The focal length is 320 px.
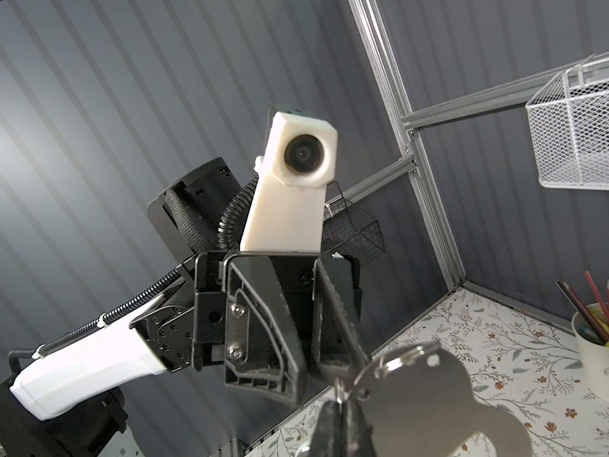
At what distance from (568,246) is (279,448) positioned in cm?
72.3

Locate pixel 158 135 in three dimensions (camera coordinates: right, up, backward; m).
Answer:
(-0.287, 0.175, -0.685)

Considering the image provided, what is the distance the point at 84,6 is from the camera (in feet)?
2.075

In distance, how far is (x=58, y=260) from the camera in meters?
0.671

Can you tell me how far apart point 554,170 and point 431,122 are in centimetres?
37.1

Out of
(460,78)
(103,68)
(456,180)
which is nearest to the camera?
(460,78)

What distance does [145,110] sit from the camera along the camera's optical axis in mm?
674

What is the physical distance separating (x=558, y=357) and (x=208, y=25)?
92.3cm

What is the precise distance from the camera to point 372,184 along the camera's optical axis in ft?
2.638

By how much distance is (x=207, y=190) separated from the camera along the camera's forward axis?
24.5 centimetres

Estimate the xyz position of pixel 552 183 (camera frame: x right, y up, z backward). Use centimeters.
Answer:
(33.5, 5.7, -38.9)

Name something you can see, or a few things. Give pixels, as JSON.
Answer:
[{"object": "keyring", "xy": [426, 402]}]

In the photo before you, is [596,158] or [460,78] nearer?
[596,158]

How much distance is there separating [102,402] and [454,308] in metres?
0.752

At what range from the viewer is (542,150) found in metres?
0.389

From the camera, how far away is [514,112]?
0.530m

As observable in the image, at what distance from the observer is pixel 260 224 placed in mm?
185

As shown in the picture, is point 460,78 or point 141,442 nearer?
point 460,78
